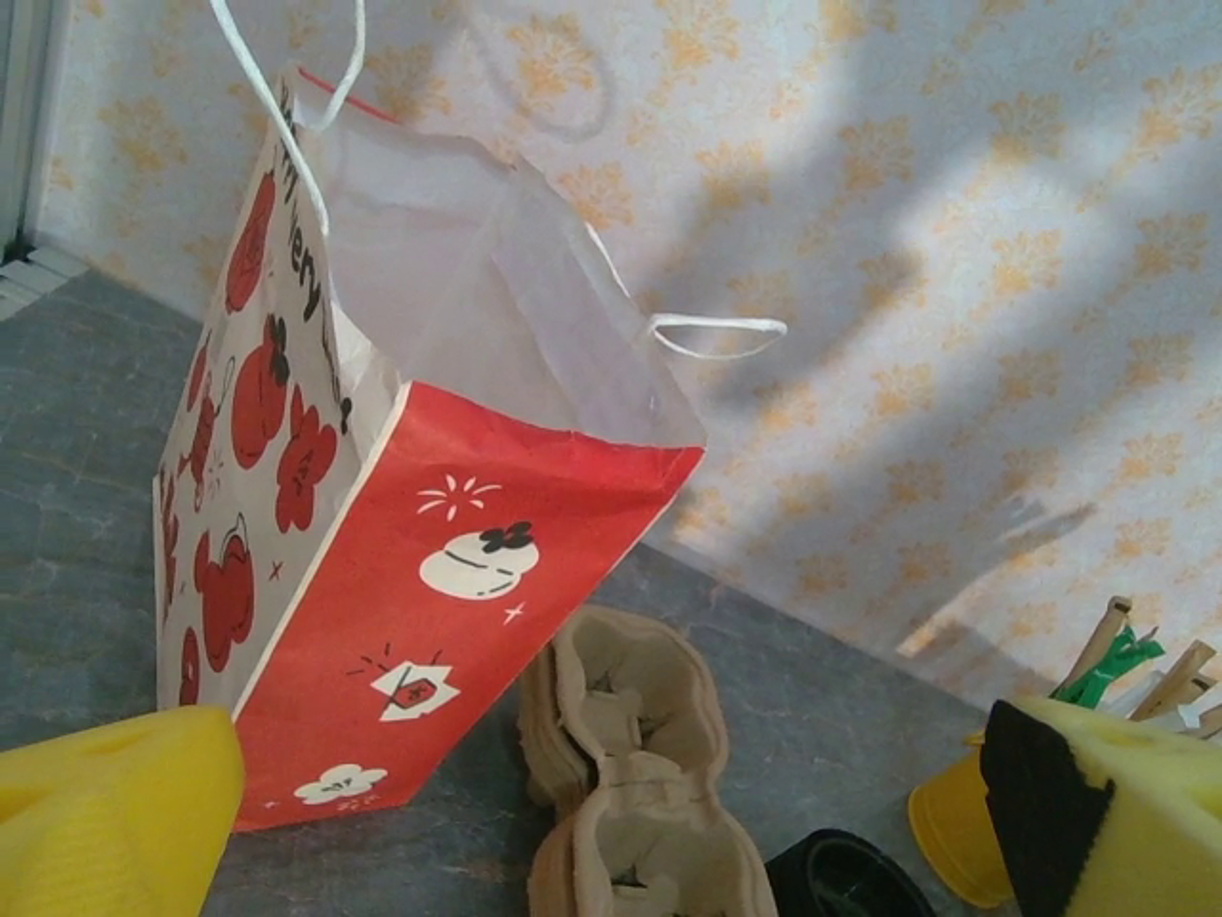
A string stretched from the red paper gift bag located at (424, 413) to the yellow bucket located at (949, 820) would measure 547 mm.
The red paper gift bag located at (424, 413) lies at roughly 189 mm from the camera.
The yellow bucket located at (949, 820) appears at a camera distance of 550 mm.
